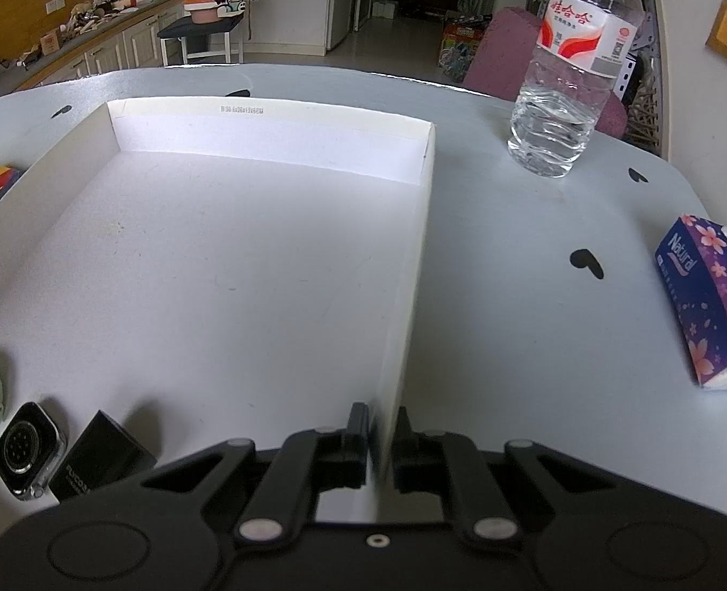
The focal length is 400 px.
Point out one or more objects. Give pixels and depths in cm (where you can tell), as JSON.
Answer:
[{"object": "watch", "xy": [27, 451]}, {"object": "tissue pack", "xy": [722, 303], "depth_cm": 16.3}, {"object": "water bottle", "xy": [575, 62]}, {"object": "black box", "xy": [99, 462], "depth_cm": 11.9}]

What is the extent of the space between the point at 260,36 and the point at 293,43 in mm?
238

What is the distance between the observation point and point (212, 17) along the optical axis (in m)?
1.535

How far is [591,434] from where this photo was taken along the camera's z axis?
16.4 cm

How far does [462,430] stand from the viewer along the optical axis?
0.165 m

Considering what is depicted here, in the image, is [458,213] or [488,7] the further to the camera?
[488,7]

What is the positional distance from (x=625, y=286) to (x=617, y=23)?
183 mm

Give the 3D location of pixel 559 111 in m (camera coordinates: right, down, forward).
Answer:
(0.142, -0.138, 0.248)

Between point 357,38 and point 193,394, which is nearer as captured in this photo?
point 193,394

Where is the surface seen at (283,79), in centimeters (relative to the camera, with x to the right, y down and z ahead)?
(-8.5, -22.5, 36.8)

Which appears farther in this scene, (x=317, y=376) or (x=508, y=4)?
(x=508, y=4)

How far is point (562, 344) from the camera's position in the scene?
196 mm

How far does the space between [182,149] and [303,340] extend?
197 mm

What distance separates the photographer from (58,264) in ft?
0.666

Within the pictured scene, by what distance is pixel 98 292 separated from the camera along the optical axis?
0.632 feet

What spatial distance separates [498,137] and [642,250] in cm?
16.0

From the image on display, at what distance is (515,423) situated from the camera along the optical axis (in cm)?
16.8

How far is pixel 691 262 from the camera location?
0.646 ft
